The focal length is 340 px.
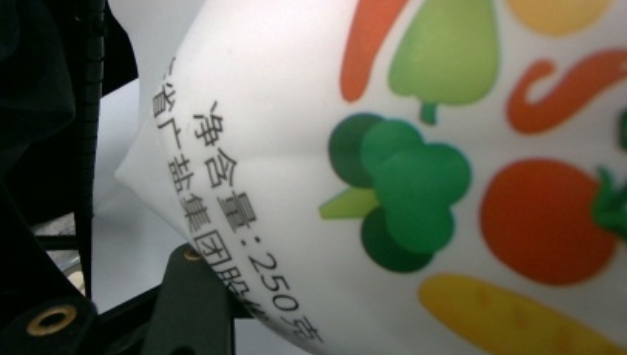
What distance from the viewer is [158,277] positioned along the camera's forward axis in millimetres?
170

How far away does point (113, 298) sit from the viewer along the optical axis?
0.169 m

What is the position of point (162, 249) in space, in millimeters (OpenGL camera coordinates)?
(-82, -39, -180)

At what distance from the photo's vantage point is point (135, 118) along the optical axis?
0.288m

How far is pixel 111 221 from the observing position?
209 mm

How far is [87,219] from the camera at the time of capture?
8.49 inches

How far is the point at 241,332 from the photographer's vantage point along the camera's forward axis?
136 mm

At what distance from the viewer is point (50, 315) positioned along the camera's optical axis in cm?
6.5

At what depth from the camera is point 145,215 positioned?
0.203 meters

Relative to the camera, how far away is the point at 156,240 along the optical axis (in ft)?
0.612

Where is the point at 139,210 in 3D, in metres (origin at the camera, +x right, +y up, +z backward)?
(-0.109, -0.021, -0.207)
